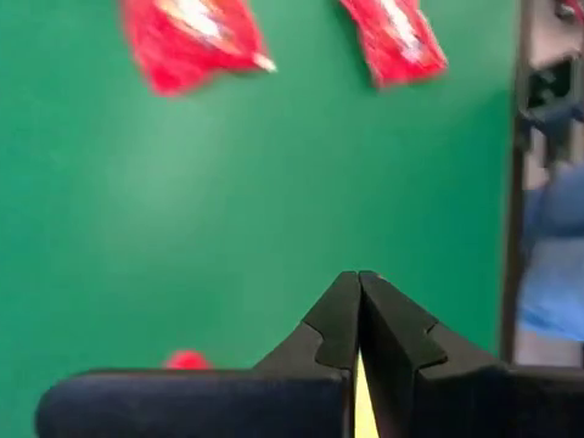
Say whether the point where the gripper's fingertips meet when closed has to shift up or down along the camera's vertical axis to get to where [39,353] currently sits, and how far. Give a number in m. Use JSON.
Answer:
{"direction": "down", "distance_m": 0.037}

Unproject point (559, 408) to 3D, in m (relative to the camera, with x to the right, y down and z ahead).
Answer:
(0.025, 0.017, 0.034)

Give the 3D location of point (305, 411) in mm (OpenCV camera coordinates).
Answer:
(1, 18, 36)

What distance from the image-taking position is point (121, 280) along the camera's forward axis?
7.44 inches

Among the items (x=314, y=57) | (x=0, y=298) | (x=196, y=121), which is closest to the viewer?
(x=0, y=298)

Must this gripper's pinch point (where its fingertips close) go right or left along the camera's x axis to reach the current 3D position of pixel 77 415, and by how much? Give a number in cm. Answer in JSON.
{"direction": "left", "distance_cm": 3.9}

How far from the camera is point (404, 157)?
0.264 meters

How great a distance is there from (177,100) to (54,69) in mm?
55

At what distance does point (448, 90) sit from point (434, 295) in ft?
0.504

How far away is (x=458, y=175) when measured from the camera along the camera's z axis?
28.1 centimetres

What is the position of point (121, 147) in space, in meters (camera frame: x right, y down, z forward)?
(-0.082, -0.035, 0.198)

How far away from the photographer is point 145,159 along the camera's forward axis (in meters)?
0.201

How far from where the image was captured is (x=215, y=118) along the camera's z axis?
0.716 ft

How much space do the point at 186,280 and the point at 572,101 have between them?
29.2 centimetres

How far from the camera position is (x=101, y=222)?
0.190 m

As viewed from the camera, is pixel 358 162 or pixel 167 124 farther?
pixel 358 162

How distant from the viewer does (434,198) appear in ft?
0.881

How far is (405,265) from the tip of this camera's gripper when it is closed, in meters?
0.153

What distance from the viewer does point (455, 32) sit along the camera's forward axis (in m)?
0.302

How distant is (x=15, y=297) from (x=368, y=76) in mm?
229

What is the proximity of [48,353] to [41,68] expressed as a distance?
0.419 feet

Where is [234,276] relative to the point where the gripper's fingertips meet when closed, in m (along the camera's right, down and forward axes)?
(-0.049, 0.010, 0.100)

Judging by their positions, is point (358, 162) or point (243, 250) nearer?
point (243, 250)

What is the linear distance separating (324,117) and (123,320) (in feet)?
0.518

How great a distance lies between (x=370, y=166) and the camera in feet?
0.828

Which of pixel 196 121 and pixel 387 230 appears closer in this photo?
pixel 196 121

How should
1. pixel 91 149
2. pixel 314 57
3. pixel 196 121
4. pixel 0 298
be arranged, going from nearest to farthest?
pixel 0 298, pixel 91 149, pixel 196 121, pixel 314 57
